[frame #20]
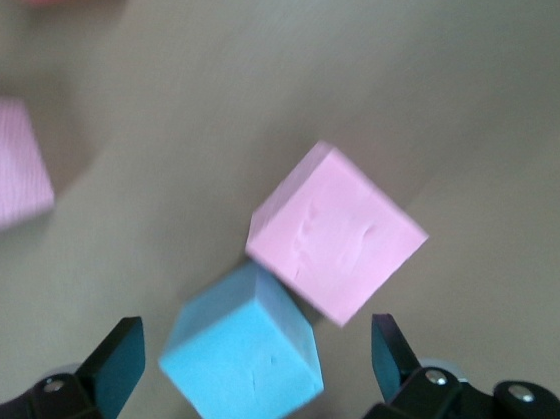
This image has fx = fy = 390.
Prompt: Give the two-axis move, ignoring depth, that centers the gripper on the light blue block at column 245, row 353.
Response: left by 0.8 cm, down by 2.8 cm

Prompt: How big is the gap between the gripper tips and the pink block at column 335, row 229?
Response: 5.4 cm

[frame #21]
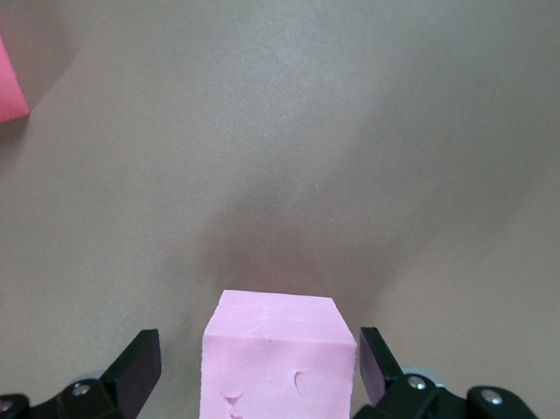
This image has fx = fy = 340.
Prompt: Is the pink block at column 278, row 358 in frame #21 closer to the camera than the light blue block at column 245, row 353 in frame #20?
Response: yes

